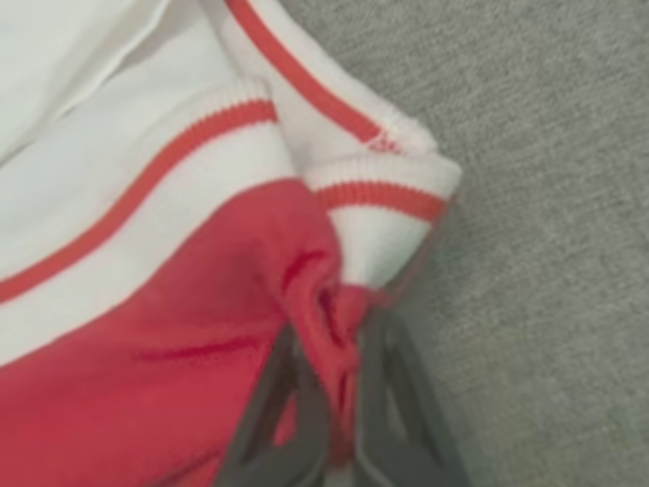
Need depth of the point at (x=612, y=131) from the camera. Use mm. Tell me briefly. Along the camera's viewing axis, the point at (x=612, y=131) is 120 mm out.
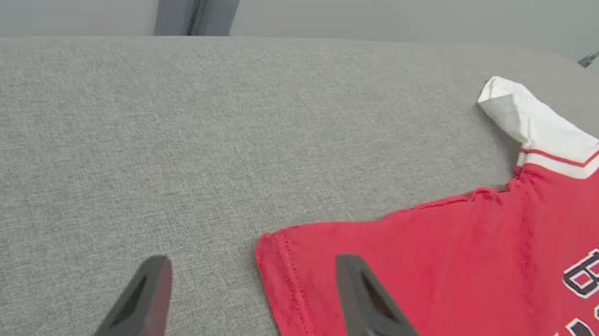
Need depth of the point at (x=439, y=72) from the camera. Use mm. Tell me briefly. Along the camera's viewing axis, the point at (x=439, y=72) is 422 mm out.
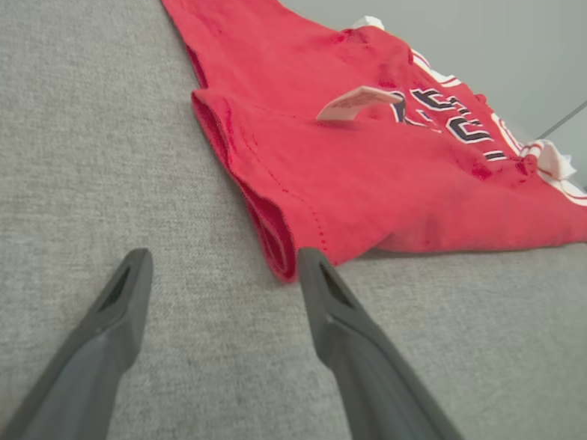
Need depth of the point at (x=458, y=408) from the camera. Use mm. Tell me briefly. Along the camera's viewing axis, the point at (x=458, y=408) is 148 mm out.
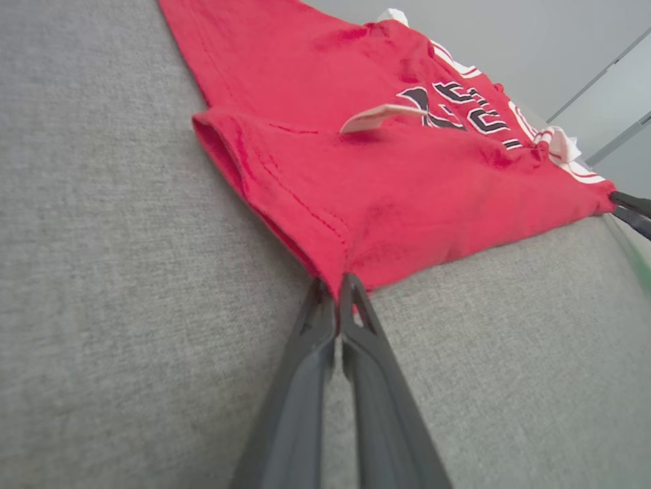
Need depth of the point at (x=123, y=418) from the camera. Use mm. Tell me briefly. Along the camera's viewing axis, the point at (x=123, y=418) is 74 mm out.
